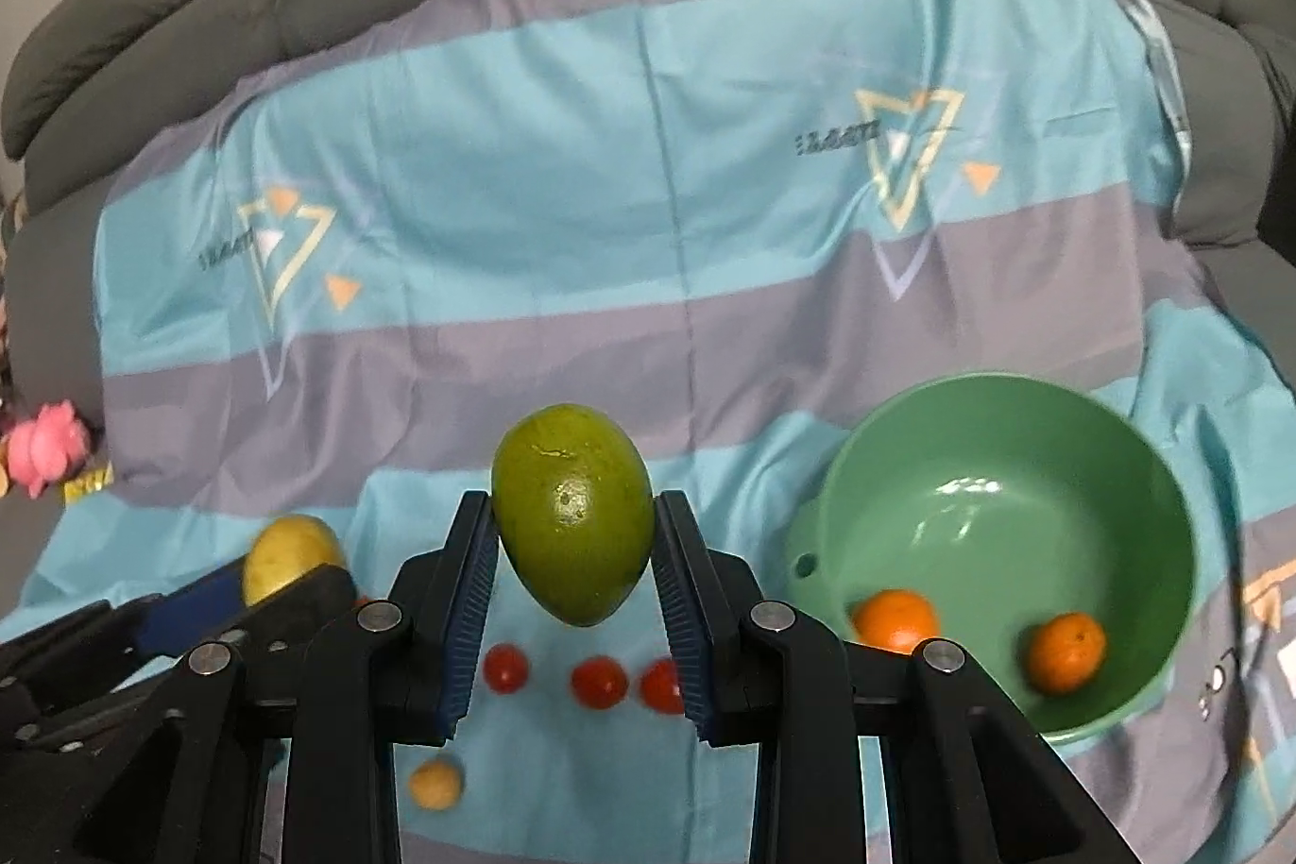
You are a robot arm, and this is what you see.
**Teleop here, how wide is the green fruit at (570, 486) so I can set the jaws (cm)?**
3.0

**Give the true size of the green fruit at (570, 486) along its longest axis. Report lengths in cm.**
4.4

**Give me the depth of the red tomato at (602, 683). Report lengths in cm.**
25.5

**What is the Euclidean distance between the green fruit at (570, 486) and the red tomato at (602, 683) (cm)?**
20.6

